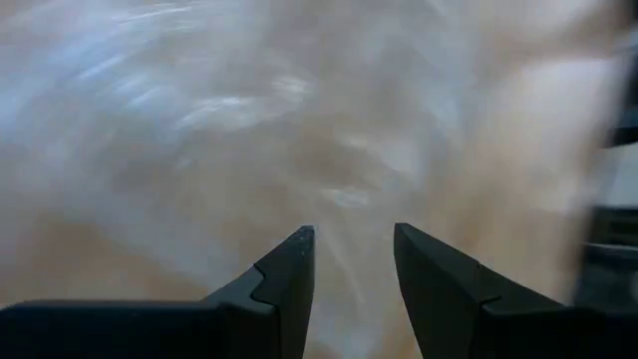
* **larger camera distance pixel (15, 137) or pixel (272, 50):** pixel (272, 50)
* **viewer distance to pixel (150, 253):** 0.120 m
* **depth order pixel (280, 37) vs pixel (415, 40) - farther:** pixel (415, 40)
* **pixel (217, 112) camera range:** 0.140 m
* **depth of pixel (563, 207):** 0.282 m
* **spatial distance pixel (280, 37) to pixel (217, 112):** 0.054 m
* **pixel (150, 253) distance from pixel (272, 50):** 0.107 m
